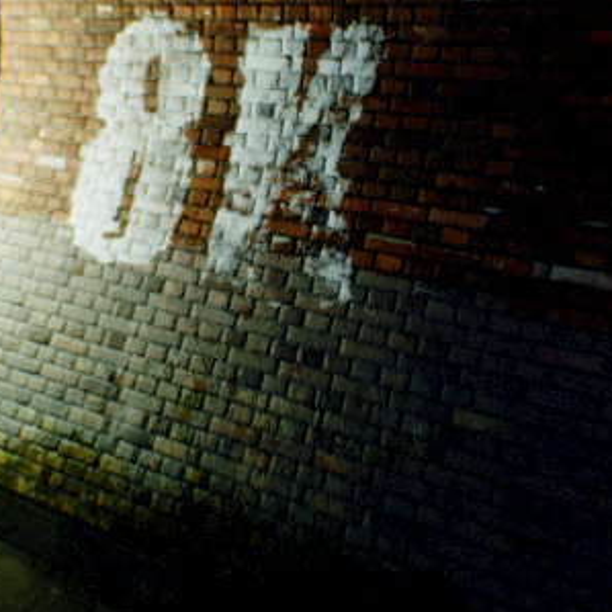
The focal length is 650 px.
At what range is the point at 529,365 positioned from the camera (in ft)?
9.77

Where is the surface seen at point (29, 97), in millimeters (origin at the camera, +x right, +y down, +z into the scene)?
(-1913, -1477, 4549)

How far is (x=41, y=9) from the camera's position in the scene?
14.4ft

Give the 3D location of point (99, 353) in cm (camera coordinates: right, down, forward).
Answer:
(-121, 25, 402)

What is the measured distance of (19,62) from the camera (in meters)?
4.57

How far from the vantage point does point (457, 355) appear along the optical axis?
3123 millimetres

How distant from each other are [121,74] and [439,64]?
2.12 meters

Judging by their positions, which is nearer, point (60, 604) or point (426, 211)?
point (426, 211)

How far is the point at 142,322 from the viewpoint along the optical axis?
12.9 feet

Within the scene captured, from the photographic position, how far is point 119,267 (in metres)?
4.06

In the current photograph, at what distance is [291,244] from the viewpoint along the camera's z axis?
358cm

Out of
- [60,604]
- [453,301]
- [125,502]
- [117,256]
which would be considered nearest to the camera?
[453,301]

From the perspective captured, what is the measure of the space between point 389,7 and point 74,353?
8.91 ft

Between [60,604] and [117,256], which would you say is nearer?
[60,604]

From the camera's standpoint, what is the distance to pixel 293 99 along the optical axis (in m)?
3.61

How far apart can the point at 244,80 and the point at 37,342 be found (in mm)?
2062

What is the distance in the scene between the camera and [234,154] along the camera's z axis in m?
3.79

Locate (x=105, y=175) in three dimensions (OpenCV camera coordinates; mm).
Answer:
(-1269, -859, 4203)

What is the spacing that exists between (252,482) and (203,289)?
1.07 metres

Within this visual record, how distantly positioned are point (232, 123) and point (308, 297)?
3.83 ft

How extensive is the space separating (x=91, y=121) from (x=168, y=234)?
105 centimetres

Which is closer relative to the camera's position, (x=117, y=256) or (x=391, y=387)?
(x=391, y=387)

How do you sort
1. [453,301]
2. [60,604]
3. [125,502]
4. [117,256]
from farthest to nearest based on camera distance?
1. [117,256]
2. [125,502]
3. [60,604]
4. [453,301]
